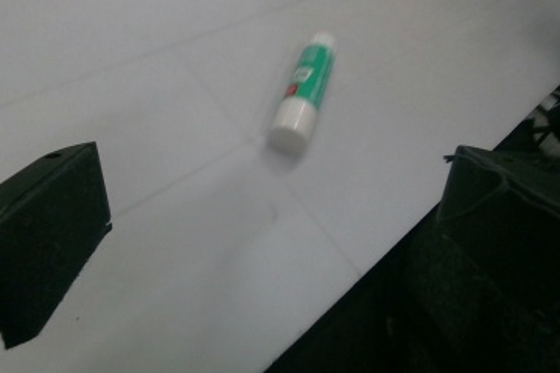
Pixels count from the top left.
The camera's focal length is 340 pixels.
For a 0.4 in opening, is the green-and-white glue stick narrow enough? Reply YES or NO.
NO.
